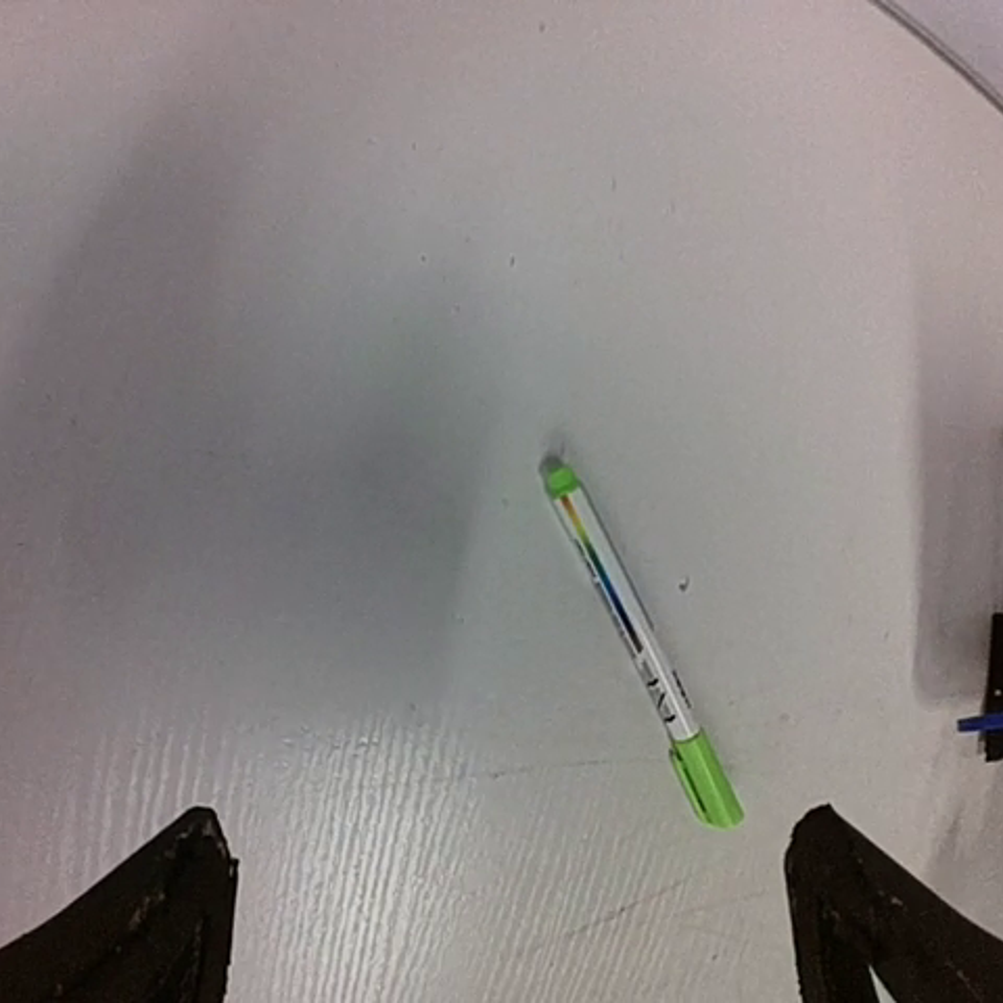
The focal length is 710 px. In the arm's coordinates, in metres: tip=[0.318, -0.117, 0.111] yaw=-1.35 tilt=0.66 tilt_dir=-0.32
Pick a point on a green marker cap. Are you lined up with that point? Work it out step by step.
Green marker cap: at (694, 761)
Going straight down, the gripper lands at: (373, 705)
Gap right in the picture ≈ 0.109 m
Gap up in the picture ≈ -0.027 m
Picture right, in the arm's axes = (cos(yaw), sin(yaw)) = (cos(-1.35), sin(-1.35)) = (0.219, -0.976)
Picture up, in the arm's axes = (-sin(yaw), cos(yaw)) = (0.976, 0.219)
Move = gap right × picture right + gap up × picture up = 0.109 × (0.219, -0.976) + (-0.027) × (0.976, 0.219) = (-0.002, -0.112) m
New position = tip + move = (0.318, -0.117) + (-0.002, -0.112) = (0.316, -0.229) m
Distance to move = √((-0.002)² + (-0.112)²) = 0.112 m
Lined up (within 0.02 m)? 0.112 ≥ 0.02, so no
